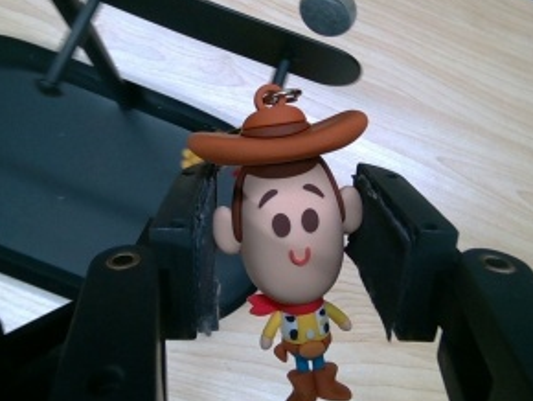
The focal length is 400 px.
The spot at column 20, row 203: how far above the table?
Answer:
0 millimetres
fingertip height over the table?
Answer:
200 millimetres
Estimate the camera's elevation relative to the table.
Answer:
311 millimetres
